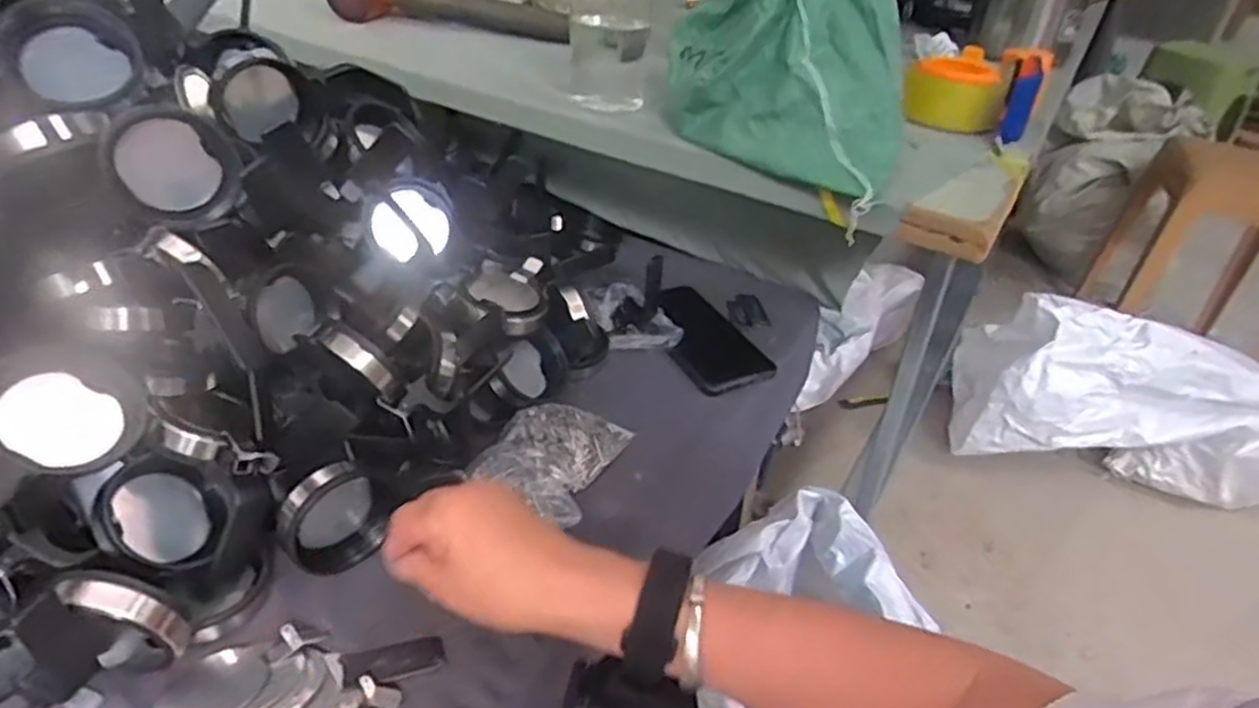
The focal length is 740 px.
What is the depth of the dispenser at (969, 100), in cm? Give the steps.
Opposite edges: (904, 81), (1041, 90)
Actual size ≈ 13.6 cm
Size in the image = √((1041 − 904)² + (90 − 81)²) = 137 px
Distance = focal length × actual size / size in the image = 740 × 13.6 / 137 = 73.5 cm
